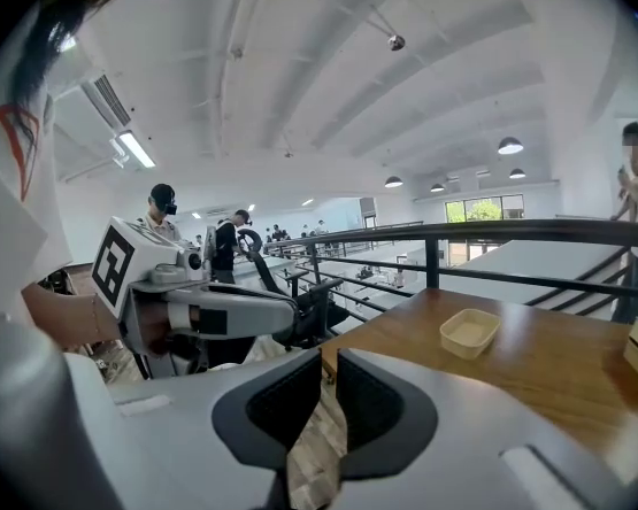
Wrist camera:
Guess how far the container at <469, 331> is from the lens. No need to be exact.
1 ft
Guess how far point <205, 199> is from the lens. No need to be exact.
12 ft
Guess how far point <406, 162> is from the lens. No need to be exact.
16 ft
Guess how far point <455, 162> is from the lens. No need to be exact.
15 ft
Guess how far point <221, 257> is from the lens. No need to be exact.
7 ft
